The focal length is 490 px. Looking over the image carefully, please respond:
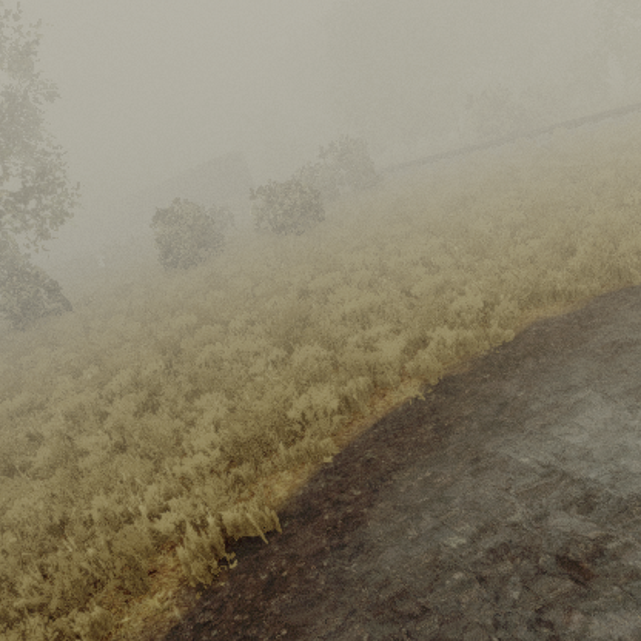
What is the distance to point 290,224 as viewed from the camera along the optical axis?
21223 mm

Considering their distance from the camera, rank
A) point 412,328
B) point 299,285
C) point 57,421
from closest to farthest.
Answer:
point 412,328, point 57,421, point 299,285

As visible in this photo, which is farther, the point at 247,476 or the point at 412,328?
the point at 412,328

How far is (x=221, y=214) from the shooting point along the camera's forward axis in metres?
30.8

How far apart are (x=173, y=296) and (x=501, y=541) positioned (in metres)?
12.8

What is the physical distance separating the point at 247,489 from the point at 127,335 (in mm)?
9115

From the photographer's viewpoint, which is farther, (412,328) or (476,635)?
(412,328)

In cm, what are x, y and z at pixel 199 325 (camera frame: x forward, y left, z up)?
(1178, 286, -15)

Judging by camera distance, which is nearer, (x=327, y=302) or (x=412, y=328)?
(x=412, y=328)

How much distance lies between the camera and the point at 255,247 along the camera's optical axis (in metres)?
22.1

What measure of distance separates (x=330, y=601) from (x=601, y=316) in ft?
18.0

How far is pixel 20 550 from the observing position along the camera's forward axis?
212 inches

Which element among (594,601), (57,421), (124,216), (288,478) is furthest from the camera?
(124,216)

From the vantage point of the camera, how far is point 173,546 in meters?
5.16

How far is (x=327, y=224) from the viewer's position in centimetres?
2244

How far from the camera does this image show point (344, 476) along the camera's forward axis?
17.6ft

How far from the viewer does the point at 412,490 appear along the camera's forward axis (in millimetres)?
4848

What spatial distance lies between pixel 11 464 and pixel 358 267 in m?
8.04

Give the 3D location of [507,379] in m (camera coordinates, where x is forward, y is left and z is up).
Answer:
(6.19, -2.39, -0.76)

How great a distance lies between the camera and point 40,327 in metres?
18.1
